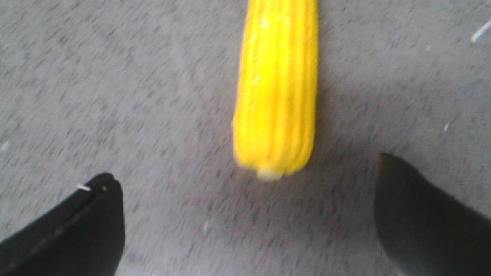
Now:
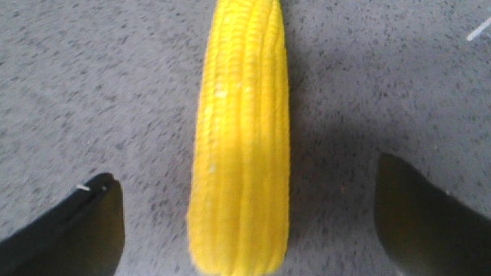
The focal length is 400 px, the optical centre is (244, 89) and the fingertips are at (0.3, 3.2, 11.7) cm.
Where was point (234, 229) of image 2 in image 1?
[273, 125]
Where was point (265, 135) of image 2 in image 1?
[298, 58]
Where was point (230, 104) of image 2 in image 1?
[271, 33]
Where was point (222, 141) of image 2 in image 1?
[264, 60]
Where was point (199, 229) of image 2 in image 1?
[245, 125]
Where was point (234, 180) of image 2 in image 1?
[273, 90]
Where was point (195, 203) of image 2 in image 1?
[241, 108]
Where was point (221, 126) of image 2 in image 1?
[263, 49]
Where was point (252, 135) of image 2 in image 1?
[288, 57]
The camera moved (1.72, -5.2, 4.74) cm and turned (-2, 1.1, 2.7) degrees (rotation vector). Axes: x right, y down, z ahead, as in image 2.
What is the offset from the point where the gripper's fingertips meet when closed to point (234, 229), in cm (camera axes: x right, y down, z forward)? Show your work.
Same point in image 1: (273, 125)
Lens distortion: small
With the camera's turn undone = (273, 125) rotated by (2, -1.1, -2.7) degrees = (267, 110)
Parallax in y = 110 - 229 = -119 px
Pixels from centre = 110 - 89 = 21 px
Depth = (focal length × move down - pixels from centre × move ahead) / parallax = (400 × (-5.2) - 21 × 4.74) / (-119) = (-2080 - 99.54) / (-119) = -2179.54 / (-119) = 18.3 cm
Right of the camera = (x - centre x) × depth / focal length = (234 - 244) × 18.3 / 400 = -0.5 cm
Down from the camera = (y - centre y) × depth / focal length = (229 - 89) × 18.3 / 400 = 6.4 cm
Offset = (right, down, depth) - fingertips = (-0.5, 6.4, 18.3) - (0.3, 3.2, 11.7) = (-0.8, 3.2, 6.6) cm
If I closed now, would that point be between the fingertips? no
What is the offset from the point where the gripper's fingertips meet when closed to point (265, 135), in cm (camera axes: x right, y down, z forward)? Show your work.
Same point in image 1: (298, 58)
Lens distortion: small
With the camera's turn undone = (298, 58) rotated by (2, -1.1, -2.7) degrees = (289, 42)
Parallax in y = 42 - 135 = -93 px
Pixels from centre = 42 - 89 = -47 px
Depth = (focal length × move down - pixels from centre × move ahead) / parallax = (400 × (-5.2) - (-47) × 4.74) / (-93) = (-2080 - (-222.78)) / (-93) = -1857.22 / (-93) = 20.0 cm
Right of the camera = (x - centre x) × depth / focal length = (265 - 244) × 20.0 / 400 = 1.1 cm
Down from the camera = (y - centre y) × depth / focal length = (135 - 89) × 20.0 / 400 = 2.3 cm
Offset = (right, down, depth) - fingertips = (1.1, 2.3, 20.0) - (0.3, 3.2, 11.7) = (0.8, -0.9, 8.3) cm
If I closed now, would that point be between the fingertips? no
